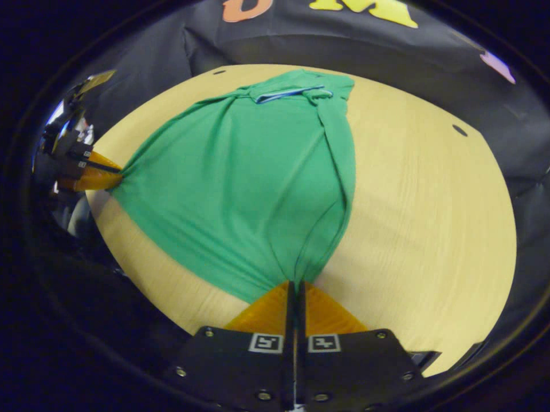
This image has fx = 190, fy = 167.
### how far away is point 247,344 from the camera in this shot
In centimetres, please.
5.7 cm

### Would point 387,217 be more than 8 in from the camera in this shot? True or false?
false

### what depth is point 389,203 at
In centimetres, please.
16.0 cm

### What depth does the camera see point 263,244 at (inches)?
6.0 in

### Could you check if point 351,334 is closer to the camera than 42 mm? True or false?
false

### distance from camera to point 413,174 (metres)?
0.178 m

